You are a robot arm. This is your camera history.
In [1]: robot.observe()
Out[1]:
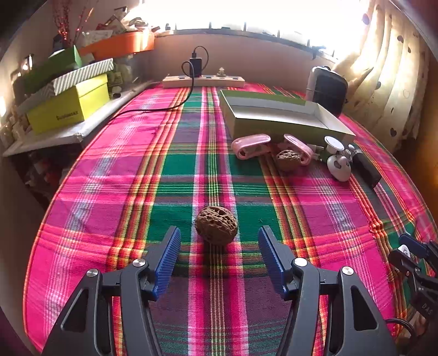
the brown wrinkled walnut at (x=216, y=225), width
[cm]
3.0
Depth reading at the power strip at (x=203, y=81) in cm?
43.3
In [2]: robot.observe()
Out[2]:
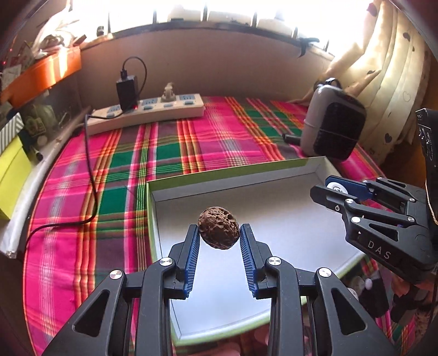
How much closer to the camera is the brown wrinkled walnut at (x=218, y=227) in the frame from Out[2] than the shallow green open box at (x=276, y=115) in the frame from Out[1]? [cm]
20.4
